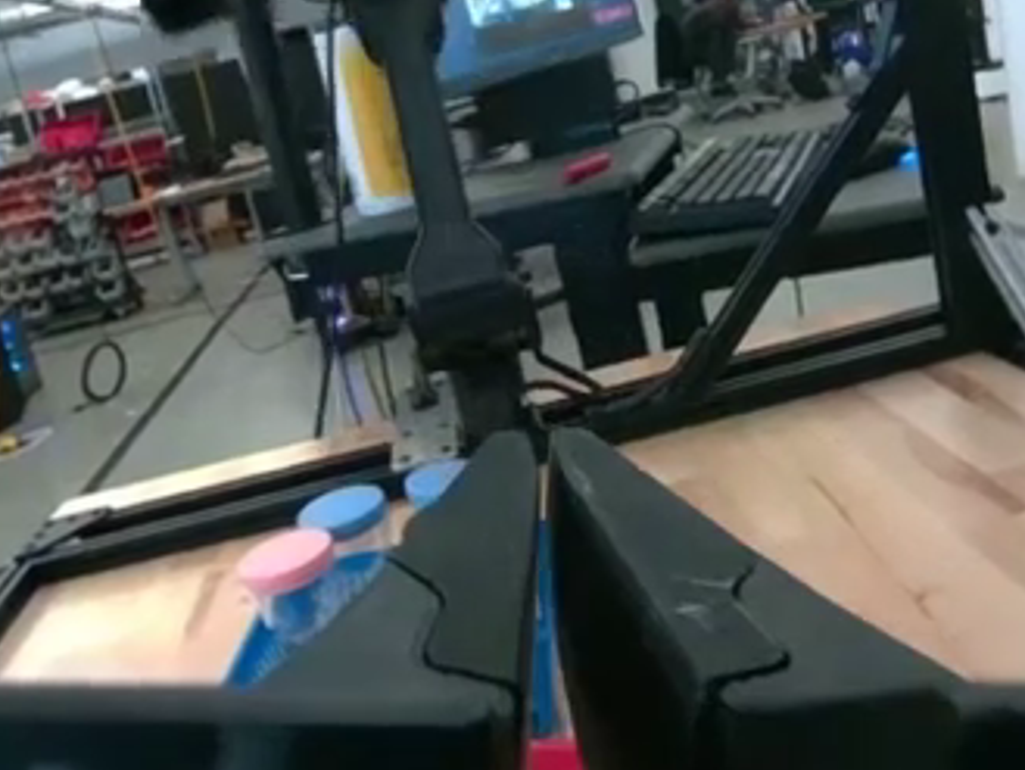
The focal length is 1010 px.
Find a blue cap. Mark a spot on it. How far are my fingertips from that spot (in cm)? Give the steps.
Where the fingertips would meet: pixel (542, 469), depth ≈ 11.0 cm
Blue cap: pixel (347, 512), depth ≈ 48.8 cm
Ahead = object depth - fingertip depth = 48.8 - 11.0 = 37.8 cm
Right of the fingertips ≈ -5.9 cm
Down from the fingertips ≈ 8.7 cm
Distance = sqrt(ahead^2 + right^2 + down^2) = sqrt(37.8^2 + (-5.9)^2 + 8.7^2) = 39.2 cm
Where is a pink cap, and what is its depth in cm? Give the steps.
Position in the image: (291, 559)
Opposite edges: (238, 578), (333, 547)
Size in the image = sqrt((333 - 238)^2 + (578 - 547)^2) = 100 px
Real size ≈ 4.4 cm
Distance = focal length * real size / size in the image = 1010 * 4.4 / 100 = 44.4 cm
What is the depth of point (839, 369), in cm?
74.1
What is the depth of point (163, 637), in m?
0.625
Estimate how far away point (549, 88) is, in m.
1.300
